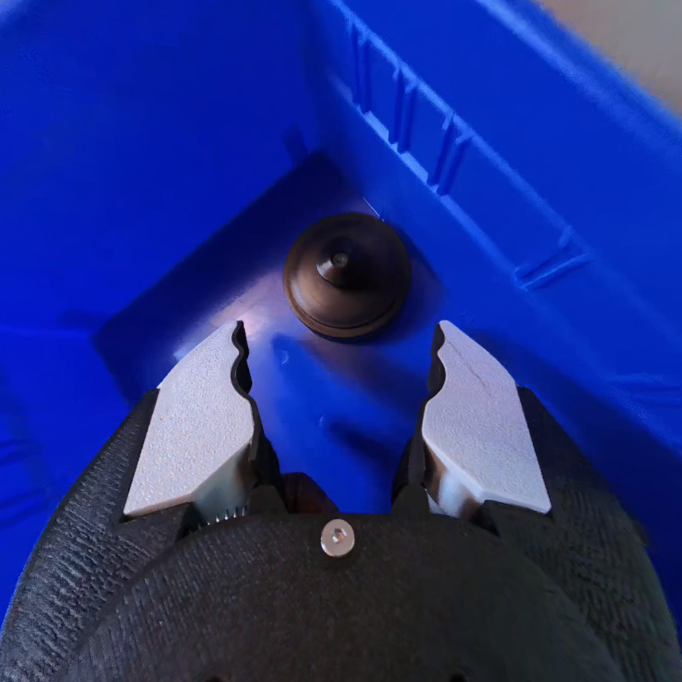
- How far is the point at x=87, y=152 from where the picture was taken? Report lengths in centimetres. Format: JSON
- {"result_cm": 10.9}
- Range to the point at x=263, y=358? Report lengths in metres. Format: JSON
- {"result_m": 0.160}
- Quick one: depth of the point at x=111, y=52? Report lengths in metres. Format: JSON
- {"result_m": 0.093}
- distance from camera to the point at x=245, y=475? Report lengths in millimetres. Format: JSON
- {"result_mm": 69}
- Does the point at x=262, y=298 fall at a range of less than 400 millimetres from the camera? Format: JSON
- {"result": true}
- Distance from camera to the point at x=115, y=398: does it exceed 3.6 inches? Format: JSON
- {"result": true}
